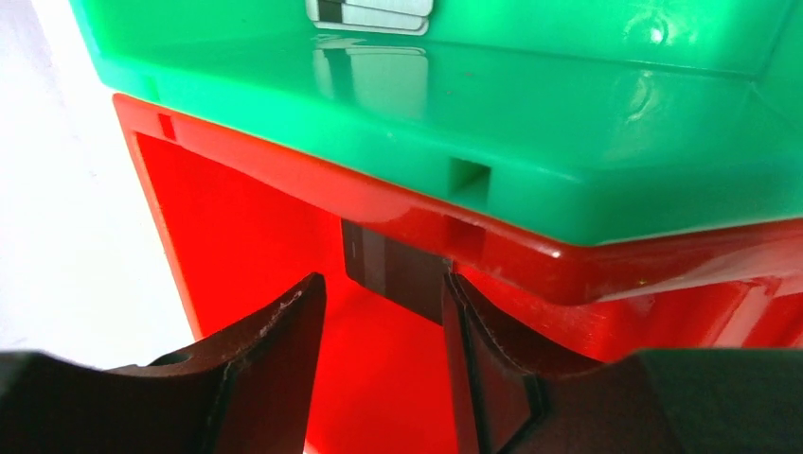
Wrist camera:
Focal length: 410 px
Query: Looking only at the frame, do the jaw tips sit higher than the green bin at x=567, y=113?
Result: No
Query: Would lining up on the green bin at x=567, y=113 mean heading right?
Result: Yes
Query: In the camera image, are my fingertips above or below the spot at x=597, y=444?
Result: Above
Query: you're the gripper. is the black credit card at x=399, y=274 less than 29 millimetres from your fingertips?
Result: No
